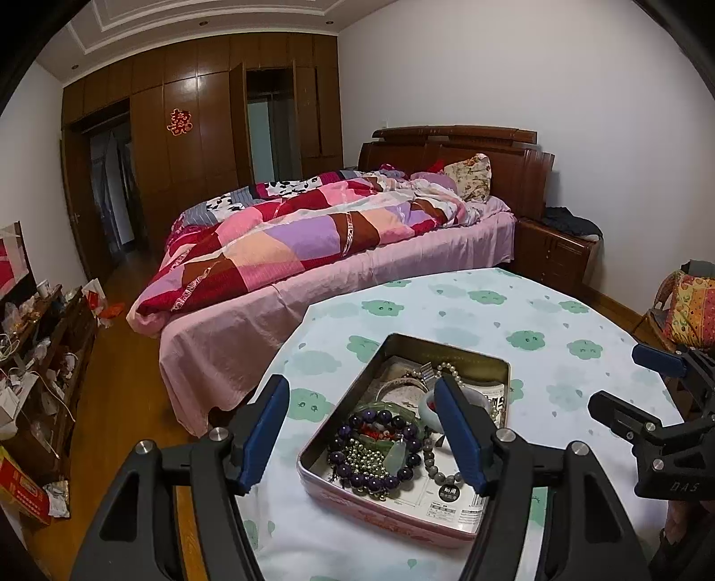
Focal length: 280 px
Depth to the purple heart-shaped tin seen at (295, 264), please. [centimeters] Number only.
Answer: Not in this picture.
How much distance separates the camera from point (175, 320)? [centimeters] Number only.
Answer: 70
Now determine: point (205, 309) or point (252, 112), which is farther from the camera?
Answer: point (252, 112)
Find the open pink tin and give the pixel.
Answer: (384, 514)
